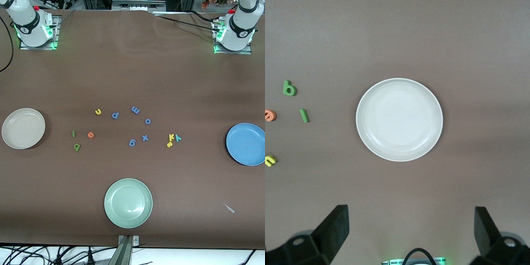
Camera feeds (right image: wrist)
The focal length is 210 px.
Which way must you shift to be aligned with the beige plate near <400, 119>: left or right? To center on the beige plate near <400, 119>, the arm must translate left.
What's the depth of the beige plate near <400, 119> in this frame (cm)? Looking through the camera, the beige plate near <400, 119> is about 51.0 cm away.
